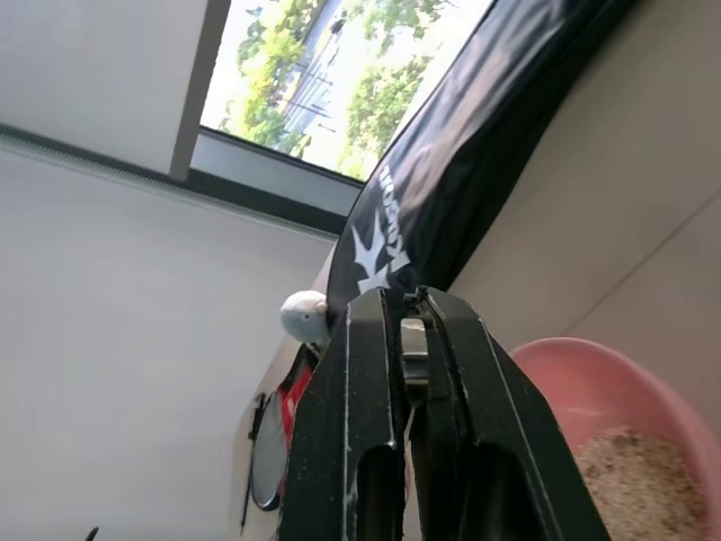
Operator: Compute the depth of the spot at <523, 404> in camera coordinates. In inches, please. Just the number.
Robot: 2.5
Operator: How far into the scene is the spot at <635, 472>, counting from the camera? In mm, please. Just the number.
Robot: 176
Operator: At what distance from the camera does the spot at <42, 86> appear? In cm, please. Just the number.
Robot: 91.7
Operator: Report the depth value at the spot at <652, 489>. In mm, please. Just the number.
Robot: 169
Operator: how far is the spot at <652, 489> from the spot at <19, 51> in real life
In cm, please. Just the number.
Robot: 117.5
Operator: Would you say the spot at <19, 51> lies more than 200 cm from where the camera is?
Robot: No
